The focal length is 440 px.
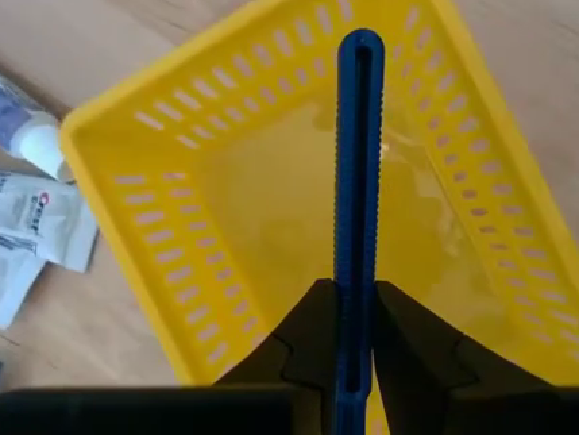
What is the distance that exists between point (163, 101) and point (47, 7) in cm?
10.1

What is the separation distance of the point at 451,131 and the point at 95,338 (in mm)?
171

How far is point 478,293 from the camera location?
0.16 metres

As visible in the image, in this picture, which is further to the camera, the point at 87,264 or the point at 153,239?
the point at 87,264

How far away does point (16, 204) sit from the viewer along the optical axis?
0.19 meters

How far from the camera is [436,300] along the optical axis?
0.17m

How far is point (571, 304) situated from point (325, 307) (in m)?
0.07

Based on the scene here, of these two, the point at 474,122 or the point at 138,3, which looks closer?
the point at 474,122

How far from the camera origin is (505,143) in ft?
0.35

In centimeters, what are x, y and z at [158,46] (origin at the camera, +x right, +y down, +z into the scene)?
(-5.4, -7.1, 18.5)

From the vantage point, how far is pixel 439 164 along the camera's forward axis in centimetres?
16.2

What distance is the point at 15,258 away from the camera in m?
0.19

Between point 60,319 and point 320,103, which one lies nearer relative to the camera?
point 320,103

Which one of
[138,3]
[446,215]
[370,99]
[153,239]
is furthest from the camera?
[138,3]

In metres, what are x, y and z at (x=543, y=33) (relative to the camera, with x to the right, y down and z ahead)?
(0.094, -0.068, 0.157)

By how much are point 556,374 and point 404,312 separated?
8.9 cm

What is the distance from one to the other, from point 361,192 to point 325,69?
0.08m

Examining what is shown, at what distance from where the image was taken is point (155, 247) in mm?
141

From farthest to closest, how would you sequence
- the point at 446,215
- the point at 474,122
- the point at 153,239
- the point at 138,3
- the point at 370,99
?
the point at 138,3, the point at 446,215, the point at 153,239, the point at 474,122, the point at 370,99

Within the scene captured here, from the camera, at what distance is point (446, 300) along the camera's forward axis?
0.17 m

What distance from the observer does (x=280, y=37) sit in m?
0.13

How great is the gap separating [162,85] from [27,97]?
86mm

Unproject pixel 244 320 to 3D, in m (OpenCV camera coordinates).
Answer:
(-0.017, 0.039, 0.167)
